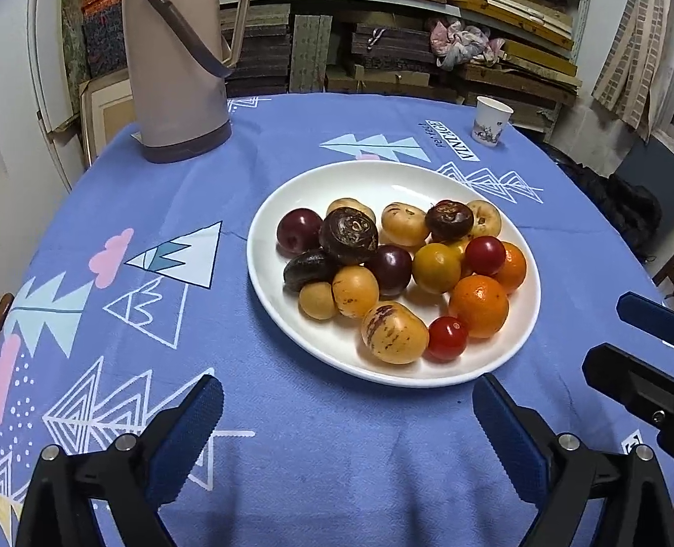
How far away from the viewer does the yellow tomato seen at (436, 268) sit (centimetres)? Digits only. 21.6
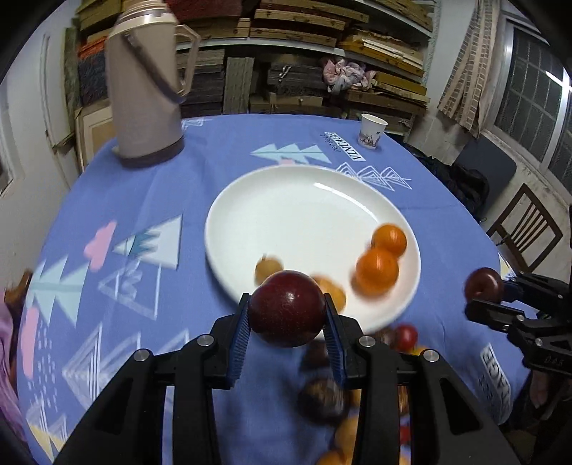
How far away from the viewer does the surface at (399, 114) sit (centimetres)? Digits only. 130.4
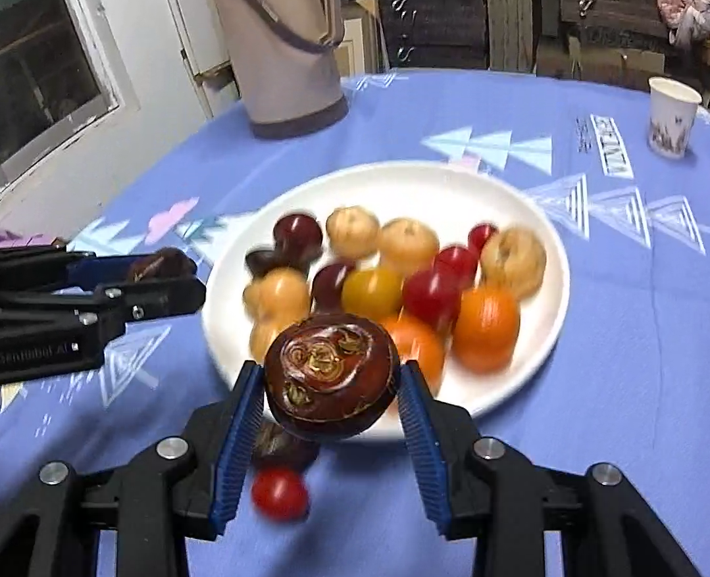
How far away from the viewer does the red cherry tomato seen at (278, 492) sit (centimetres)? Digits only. 18.2
